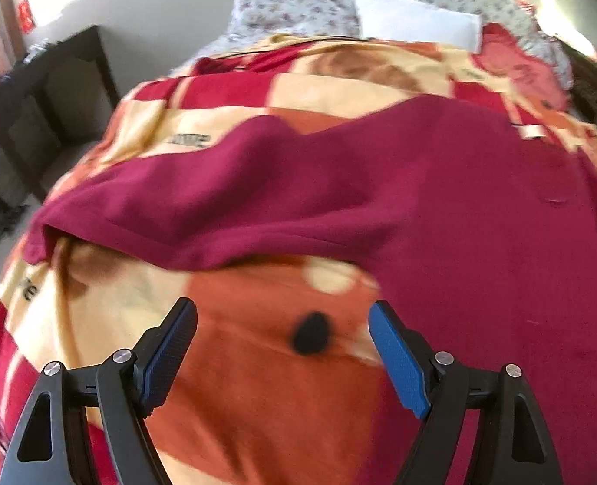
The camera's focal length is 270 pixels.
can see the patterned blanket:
Yes
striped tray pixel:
Striped tray not visible
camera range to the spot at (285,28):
25 inches
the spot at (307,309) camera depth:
6 inches
